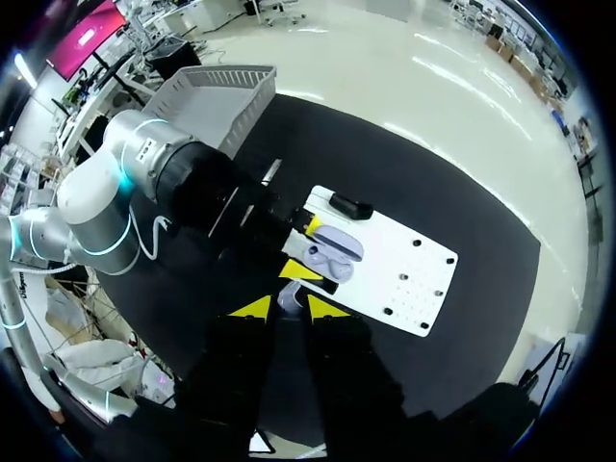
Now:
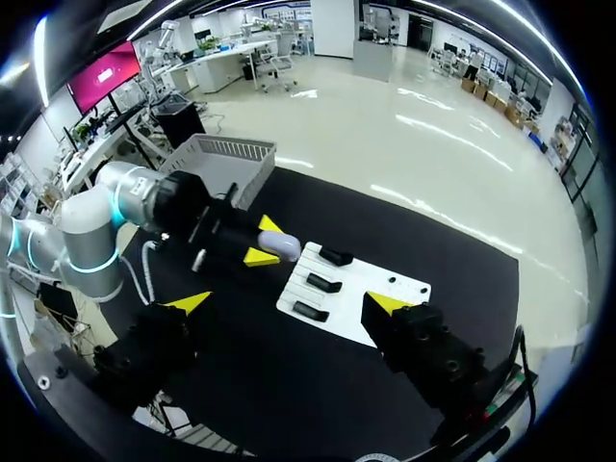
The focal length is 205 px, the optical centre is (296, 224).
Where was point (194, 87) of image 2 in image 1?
[192, 28]
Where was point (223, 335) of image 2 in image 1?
[214, 301]
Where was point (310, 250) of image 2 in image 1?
[318, 196]
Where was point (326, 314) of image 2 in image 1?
[338, 281]
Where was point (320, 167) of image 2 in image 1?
[331, 99]
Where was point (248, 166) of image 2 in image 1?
[242, 95]
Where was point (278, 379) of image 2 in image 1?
[276, 353]
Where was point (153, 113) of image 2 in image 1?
[147, 59]
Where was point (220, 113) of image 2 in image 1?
[221, 49]
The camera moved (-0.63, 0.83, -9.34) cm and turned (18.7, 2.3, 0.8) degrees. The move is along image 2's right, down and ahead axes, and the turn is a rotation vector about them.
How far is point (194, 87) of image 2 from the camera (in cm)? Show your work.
In image 1: (192, 28)
Lens distortion: too large to triangulate
Depth by eye ≈ 329.1 cm
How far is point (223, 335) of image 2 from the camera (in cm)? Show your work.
In image 1: (214, 301)
Lens distortion: too large to triangulate
Depth by eye ≈ 34.5 cm
